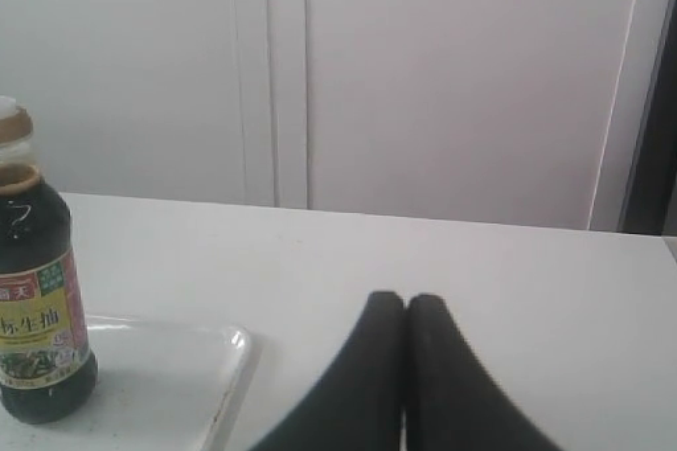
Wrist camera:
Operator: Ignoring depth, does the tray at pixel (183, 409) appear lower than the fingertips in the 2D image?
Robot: Yes.
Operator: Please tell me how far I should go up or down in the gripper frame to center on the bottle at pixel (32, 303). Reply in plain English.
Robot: The up/down move of the end effector in its own frame that lines it up with the bottle at pixel (32, 303) is 16.3 cm down.
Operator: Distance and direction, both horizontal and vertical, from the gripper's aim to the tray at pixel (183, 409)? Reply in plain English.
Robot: Relative to where the gripper currently aims, the tray at pixel (183, 409) lies 16.5 cm left and 27.3 cm down.
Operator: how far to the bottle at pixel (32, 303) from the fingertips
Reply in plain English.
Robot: Measured at the fingertips, my distance to the bottle at pixel (32, 303) is 40.4 cm.
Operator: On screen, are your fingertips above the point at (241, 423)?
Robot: Yes.
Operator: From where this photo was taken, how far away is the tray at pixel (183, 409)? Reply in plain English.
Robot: The camera is separated from the tray at pixel (183, 409) by 49.9 cm.
